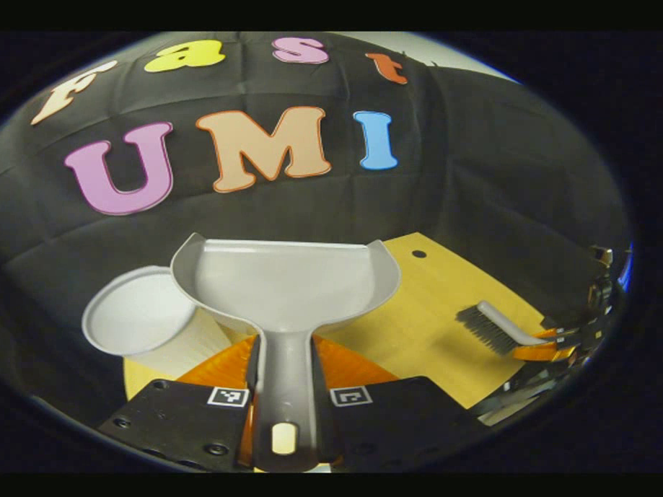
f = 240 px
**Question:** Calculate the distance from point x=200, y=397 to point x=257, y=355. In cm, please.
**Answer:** 4.6 cm

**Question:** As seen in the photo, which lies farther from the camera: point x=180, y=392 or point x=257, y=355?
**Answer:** point x=257, y=355

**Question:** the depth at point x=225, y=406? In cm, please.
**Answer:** 5.3 cm

